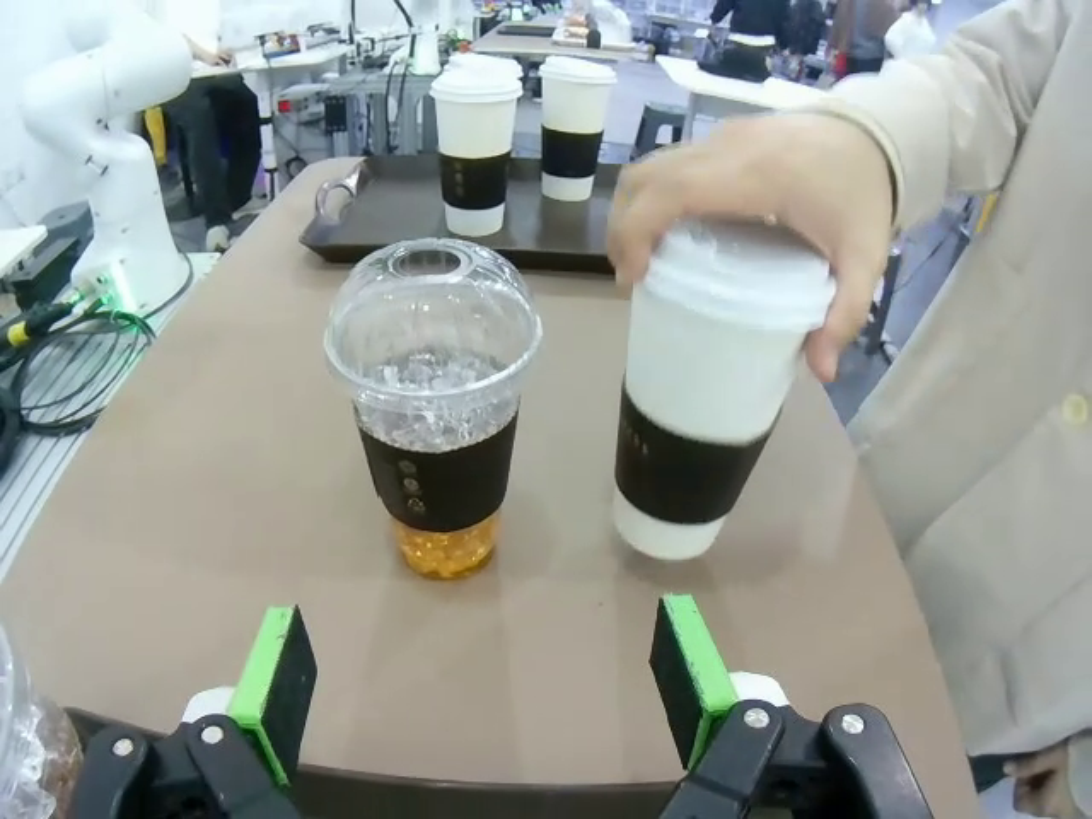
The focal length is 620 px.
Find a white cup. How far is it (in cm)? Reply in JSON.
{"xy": [729, 299], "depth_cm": 21.8}
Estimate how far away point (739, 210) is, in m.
0.225
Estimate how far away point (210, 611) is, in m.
0.297
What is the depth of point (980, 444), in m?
0.348
